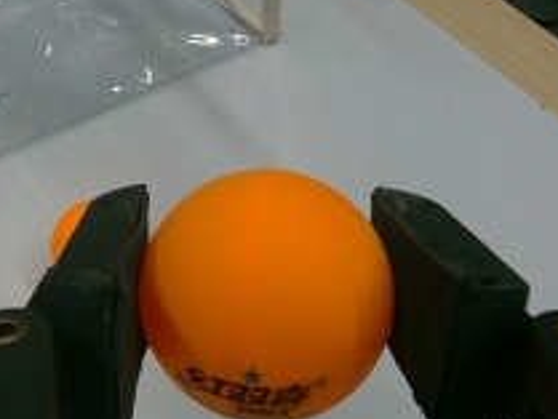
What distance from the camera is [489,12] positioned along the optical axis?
17.35 inches

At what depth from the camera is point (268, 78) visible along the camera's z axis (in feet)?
1.084

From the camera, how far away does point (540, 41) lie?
1.416 feet

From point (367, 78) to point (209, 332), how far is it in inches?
11.38

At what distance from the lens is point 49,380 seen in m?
0.059

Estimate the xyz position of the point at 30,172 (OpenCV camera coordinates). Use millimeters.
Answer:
(-119, -18, 265)

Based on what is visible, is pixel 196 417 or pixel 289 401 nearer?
pixel 289 401

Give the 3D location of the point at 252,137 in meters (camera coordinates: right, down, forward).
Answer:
(-0.015, -0.038, 0.304)

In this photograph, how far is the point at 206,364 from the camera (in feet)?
0.258

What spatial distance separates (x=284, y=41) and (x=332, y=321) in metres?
0.295

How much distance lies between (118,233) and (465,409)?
0.054m

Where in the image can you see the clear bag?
[9, 12]

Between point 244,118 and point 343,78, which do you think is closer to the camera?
point 244,118

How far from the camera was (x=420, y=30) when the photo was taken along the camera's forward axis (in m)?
0.380

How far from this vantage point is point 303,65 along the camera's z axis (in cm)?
34.1

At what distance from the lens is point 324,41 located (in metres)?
0.357

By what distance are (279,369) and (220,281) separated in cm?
1.4

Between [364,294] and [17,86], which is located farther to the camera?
[17,86]
